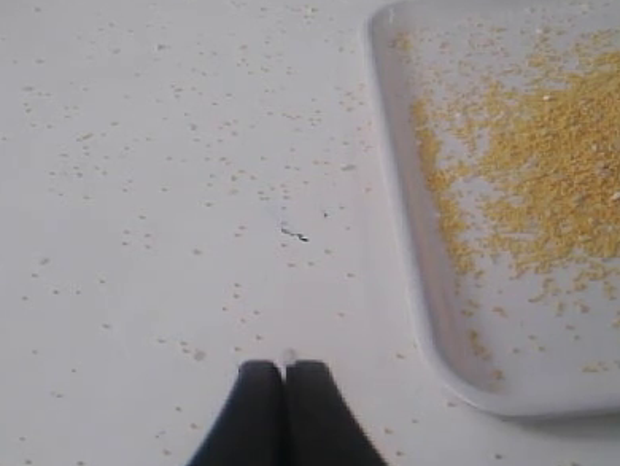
<question>Where in the image can you see a white tray? It may not be in the frame, in which case answer "none".</question>
<answer>(433, 277)</answer>
<question>What's the distance to point (126, 237) from the camera position? In centimeters, please.</question>
<answer>34.0</answer>
